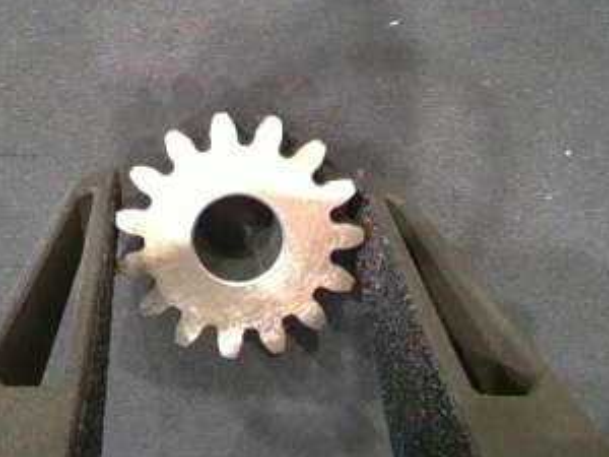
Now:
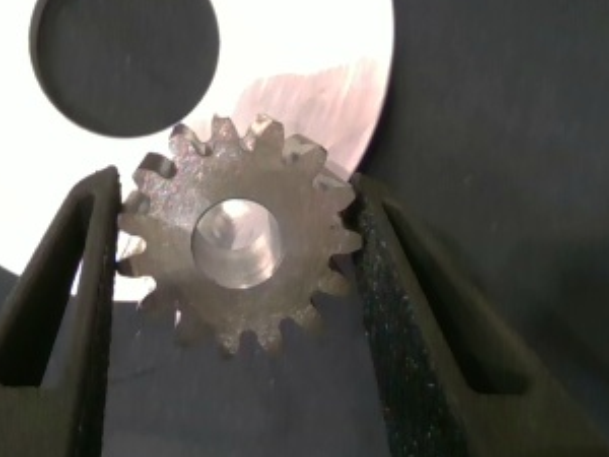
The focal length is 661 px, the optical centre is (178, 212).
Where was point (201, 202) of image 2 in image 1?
moved
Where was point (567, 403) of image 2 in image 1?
on the gripper
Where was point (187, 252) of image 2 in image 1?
moved
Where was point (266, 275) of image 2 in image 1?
moved
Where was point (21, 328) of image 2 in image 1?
on the gripper
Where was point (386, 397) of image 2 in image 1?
on the gripper
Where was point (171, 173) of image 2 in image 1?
moved
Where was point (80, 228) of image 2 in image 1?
on the gripper
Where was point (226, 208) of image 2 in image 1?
moved
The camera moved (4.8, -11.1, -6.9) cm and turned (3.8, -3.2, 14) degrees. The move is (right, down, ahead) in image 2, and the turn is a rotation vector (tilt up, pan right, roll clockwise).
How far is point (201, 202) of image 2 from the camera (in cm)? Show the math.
Same point in image 1: it moved, so can't triangulate
Depth: about 10.8 cm
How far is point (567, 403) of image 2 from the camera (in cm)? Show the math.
Same point in image 1: it moves with the camera, so can't triangulate
Depth: about 7.5 cm
